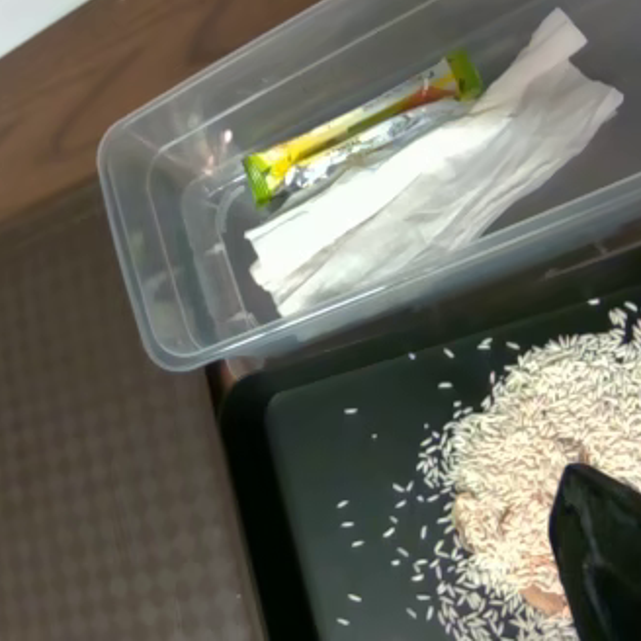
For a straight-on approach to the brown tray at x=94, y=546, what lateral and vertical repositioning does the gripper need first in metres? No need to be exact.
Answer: left 0.09 / down 0.24
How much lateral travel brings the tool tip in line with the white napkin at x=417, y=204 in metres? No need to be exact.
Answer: right 0.10
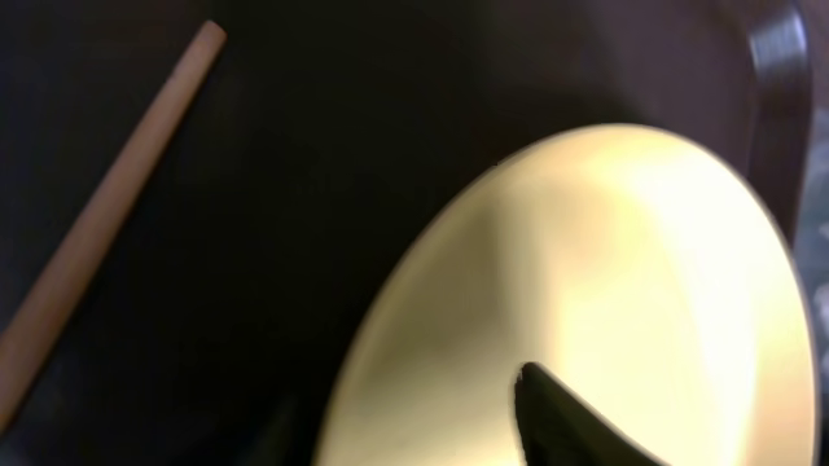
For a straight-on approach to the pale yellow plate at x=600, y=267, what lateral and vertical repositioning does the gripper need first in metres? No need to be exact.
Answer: right 0.06 / up 0.00
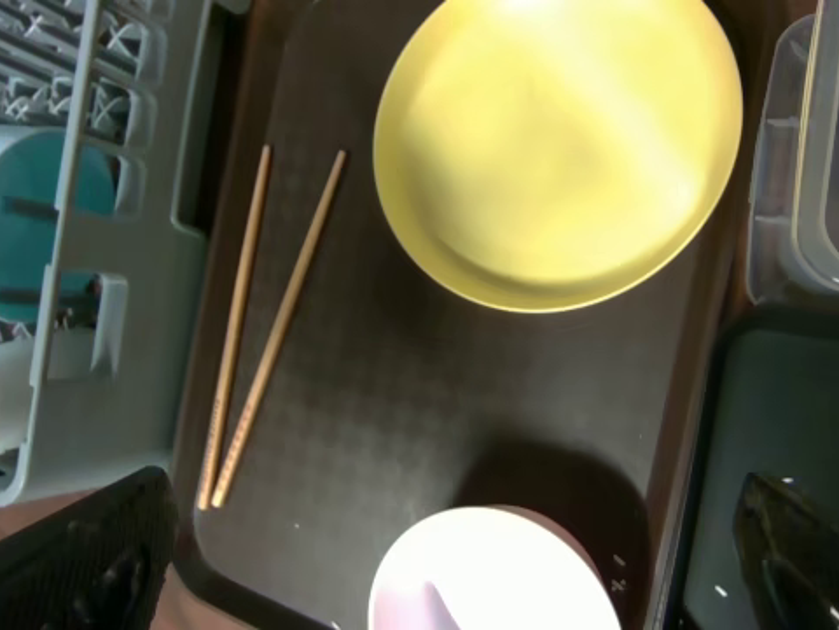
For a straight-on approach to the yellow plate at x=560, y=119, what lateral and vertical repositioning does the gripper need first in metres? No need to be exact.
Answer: right 0.06 / up 0.04
